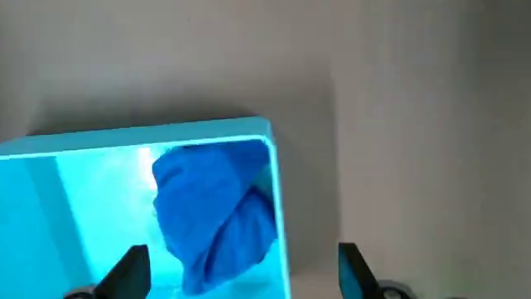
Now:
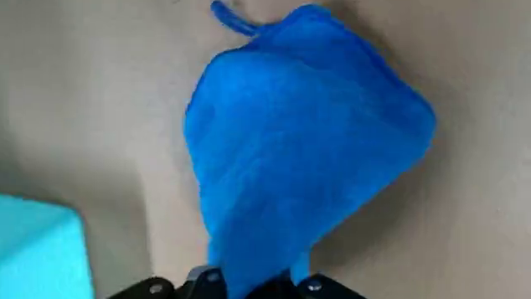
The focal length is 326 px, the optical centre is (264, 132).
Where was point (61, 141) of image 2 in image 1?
[253, 59]
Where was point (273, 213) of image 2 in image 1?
out of view
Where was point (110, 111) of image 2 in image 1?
[304, 21]
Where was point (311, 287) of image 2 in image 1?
on the gripper
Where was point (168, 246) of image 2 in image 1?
[354, 132]
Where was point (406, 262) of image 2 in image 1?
out of view
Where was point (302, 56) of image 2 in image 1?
out of view
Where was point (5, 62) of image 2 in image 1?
out of view
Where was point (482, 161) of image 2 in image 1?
out of view
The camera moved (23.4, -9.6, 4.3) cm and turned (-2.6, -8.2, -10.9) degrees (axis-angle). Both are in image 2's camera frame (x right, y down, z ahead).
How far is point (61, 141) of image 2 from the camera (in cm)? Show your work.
Same point in image 1: (253, 59)
Lens distortion: small
With the camera's turn undone = (253, 59) rotated by (2.6, 8.2, 10.9) degrees = (315, 46)
Parallax in x = 315 - 61 = 254 px
Pixels from centre = 315 - 264 = 51 px
Depth = (focal length * move right - pixels from centre * move ahead) / parallax = (326 * 23.4 - 51 * 4.3) / 254 = (7628.4 - 219.3) / 254 = 7409.1 / 254 = 29.2 cm
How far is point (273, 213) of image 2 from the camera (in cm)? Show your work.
Same point in image 1: out of view, so can't triangulate
Estimated depth ≈ 12.5 cm
